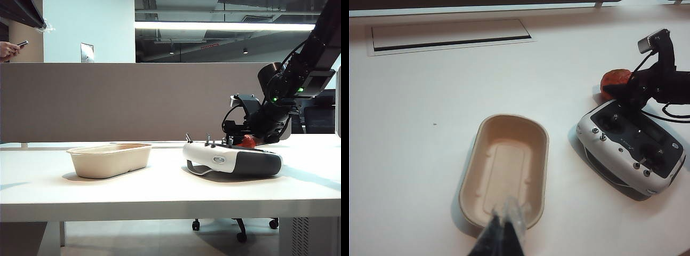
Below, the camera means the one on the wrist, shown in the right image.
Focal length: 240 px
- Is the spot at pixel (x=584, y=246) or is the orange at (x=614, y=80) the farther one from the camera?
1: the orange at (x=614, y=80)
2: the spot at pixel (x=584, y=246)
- 1
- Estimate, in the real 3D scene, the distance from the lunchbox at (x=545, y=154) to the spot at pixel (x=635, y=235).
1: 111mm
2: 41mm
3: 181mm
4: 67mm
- 3
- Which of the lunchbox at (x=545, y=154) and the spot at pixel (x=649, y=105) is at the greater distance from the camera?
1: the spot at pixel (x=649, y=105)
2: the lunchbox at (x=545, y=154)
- 1
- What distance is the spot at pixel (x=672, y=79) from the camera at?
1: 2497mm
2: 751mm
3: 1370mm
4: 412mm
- 4
